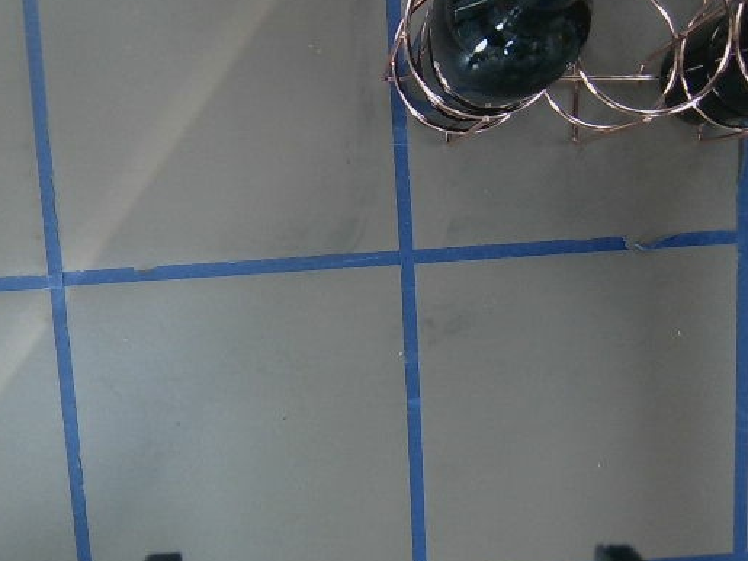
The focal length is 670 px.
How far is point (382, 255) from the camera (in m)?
0.467
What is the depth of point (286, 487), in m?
0.485
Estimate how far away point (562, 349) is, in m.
0.477
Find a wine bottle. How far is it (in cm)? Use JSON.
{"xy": [510, 25], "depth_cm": 27.9}
